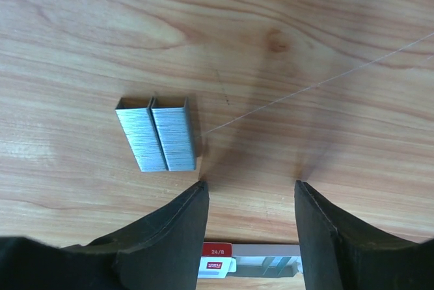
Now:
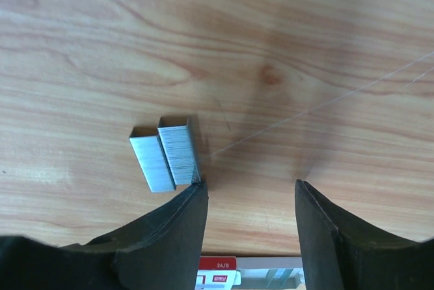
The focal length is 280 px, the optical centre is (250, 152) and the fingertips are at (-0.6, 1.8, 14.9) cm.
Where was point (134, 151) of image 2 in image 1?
[121, 126]
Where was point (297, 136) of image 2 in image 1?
[302, 114]
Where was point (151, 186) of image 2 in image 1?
[141, 165]
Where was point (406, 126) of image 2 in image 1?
[422, 106]
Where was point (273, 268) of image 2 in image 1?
[270, 255]
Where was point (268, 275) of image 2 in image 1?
[264, 263]
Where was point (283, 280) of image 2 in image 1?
[280, 268]
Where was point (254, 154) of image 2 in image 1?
[255, 134]
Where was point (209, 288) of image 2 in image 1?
[203, 275]
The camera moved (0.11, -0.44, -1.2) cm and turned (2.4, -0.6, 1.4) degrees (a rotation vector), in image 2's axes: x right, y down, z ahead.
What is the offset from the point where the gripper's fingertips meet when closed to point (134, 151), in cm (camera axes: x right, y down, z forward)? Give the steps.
Same point in image 1: (121, 126)
Lens distortion: small, but there's too little parallax to triangulate reliably
Estimated depth ≈ 13.1 cm
Right of the camera = (x - centre x) * depth / focal length = (134 - 250) * 13.1 / 280 = -5.4 cm
Down from the camera = (y - centre y) * depth / focal length = (151 - 152) * 13.1 / 280 = 0.0 cm
Offset = (right, down, depth) - fingertips = (-5.4, 0.0, 13.1) - (-0.6, 1.8, 14.9) = (-4.8, -1.8, -1.8) cm
Between the fingers? no
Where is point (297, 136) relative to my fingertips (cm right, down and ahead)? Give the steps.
Same point in image 1: (302, 114)
Lens distortion: small
Corrected for the turn = (302, 114) rotated by (-2.4, 0.6, -1.4) degrees = (304, 125)
Shift in y = 125 - 136 = -11 px
Pixels from centre = 125 - 152 = -27 px
Depth = (focal length * move down - pixels from centre * move ahead) / shift = (280 * (-0.44) - (-27) * (-1.2)) / (-11) = (-123.2 - 32.4) / (-11) = -155.6 / (-11) = 14.1 cm
Right of the camera = (x - centre x) * depth / focal length = (297 - 250) * 14.1 / 280 = 2.4 cm
Down from the camera = (y - centre y) * depth / focal length = (136 - 152) * 14.1 / 280 = -0.8 cm
Offset = (right, down, depth) - fingertips = (2.4, -0.8, 14.1) - (-0.6, 1.8, 14.9) = (3.0, -2.6, -0.8) cm
Between the fingers? no
